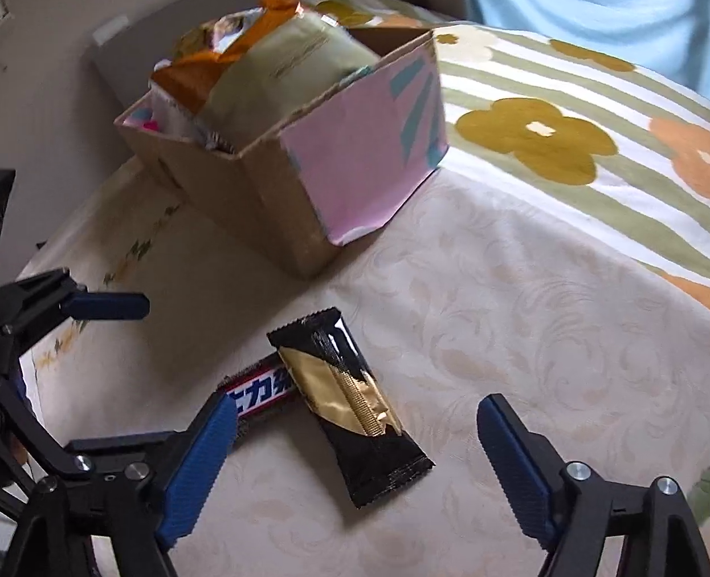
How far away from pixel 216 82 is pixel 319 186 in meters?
0.080

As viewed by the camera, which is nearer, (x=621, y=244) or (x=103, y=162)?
(x=621, y=244)

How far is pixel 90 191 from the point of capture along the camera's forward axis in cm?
100.1

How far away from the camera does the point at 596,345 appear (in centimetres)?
15.5

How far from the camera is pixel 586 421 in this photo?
13.7 centimetres

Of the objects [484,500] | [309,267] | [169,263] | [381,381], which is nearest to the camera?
[484,500]

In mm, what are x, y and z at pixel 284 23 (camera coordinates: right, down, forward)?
(-36, -137, 139)

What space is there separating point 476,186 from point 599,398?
6.49 inches

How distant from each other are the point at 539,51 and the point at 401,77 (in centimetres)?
87.1

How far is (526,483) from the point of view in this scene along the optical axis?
0.232ft

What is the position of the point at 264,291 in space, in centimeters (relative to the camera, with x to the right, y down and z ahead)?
(-6.1, 0.2, 23.2)

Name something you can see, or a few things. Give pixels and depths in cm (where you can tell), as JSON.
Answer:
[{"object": "cream damask cloth", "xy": [553, 315], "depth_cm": 17.2}, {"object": "beige wall", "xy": [41, 1]}]

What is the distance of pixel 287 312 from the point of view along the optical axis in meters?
0.217

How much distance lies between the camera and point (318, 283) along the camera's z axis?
223 millimetres

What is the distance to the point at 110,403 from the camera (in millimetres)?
215

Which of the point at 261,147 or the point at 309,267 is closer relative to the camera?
the point at 261,147

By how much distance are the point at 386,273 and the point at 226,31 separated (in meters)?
0.253

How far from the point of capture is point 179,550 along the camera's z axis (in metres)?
0.144
